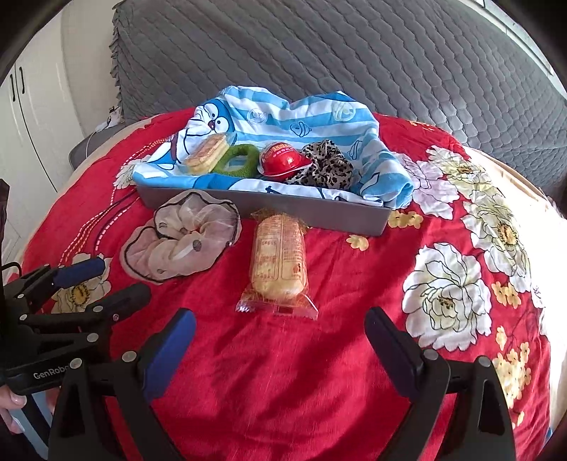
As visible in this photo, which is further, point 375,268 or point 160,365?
point 375,268

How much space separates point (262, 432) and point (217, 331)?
83mm

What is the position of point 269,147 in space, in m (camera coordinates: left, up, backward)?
(0.013, 0.112, -0.225)

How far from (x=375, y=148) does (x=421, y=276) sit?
0.163 meters

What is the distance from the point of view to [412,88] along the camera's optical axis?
40.0 cm

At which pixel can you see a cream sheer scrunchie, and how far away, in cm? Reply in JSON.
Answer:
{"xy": [177, 244], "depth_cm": 16.1}

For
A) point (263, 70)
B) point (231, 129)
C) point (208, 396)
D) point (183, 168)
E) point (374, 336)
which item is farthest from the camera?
point (263, 70)

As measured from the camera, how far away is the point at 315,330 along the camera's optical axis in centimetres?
14.8

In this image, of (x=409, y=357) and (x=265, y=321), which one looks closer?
(x=409, y=357)

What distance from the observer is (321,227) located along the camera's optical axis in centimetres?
21.2

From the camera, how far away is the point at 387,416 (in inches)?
3.99

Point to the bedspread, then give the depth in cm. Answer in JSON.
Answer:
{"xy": [319, 354], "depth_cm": 13.6}

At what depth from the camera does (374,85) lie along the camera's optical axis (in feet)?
1.402

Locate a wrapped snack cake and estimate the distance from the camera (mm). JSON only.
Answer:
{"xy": [278, 258], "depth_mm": 162}

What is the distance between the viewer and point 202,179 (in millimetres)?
216

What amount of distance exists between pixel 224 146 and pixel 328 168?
0.145 meters

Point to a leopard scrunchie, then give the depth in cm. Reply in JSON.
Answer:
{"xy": [329, 164], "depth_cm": 23.7}

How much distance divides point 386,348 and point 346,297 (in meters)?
0.081

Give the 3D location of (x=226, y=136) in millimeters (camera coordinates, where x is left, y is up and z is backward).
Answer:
(77, 155, -267)

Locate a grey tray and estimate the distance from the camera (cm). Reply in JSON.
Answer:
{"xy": [319, 209], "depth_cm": 19.4}

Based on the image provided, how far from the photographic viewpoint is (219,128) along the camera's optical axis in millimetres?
341

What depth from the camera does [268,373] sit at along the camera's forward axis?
0.430 feet
